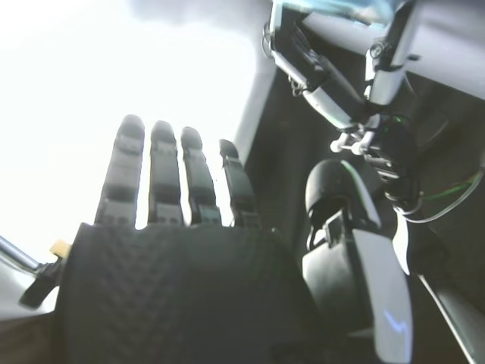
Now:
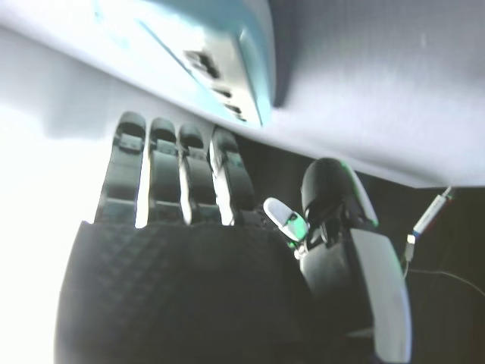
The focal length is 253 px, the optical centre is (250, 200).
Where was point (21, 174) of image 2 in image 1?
[111, 57]
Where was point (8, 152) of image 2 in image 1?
[99, 32]
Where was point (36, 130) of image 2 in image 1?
[123, 11]
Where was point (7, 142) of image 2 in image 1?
[98, 22]
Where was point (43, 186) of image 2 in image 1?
[129, 73]
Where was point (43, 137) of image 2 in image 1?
[129, 19]
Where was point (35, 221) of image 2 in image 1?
[123, 108]
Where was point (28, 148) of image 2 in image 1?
[116, 30]
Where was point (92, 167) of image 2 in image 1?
[172, 58]
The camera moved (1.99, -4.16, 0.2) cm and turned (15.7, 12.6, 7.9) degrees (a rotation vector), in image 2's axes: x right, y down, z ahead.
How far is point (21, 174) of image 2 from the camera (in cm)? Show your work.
Same point in image 1: (111, 57)
Lens distortion: too large to triangulate
Depth ≈ 37.0 cm
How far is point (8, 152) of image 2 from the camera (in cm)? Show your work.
Same point in image 1: (99, 32)
Lens distortion: too large to triangulate
Depth ≈ 35.0 cm
